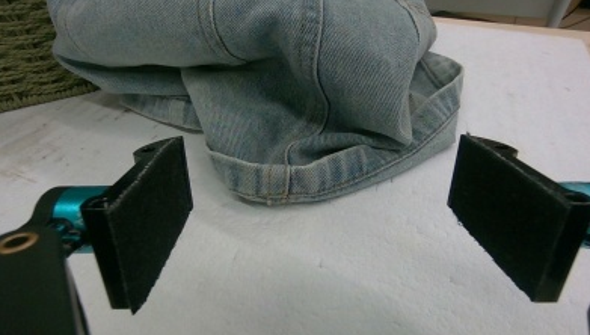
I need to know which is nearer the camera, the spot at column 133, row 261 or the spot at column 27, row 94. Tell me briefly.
The spot at column 133, row 261 is closest.

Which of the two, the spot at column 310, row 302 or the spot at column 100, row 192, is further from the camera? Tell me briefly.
Farther: the spot at column 310, row 302

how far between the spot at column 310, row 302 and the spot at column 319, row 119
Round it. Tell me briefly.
roughly 10 centimeters

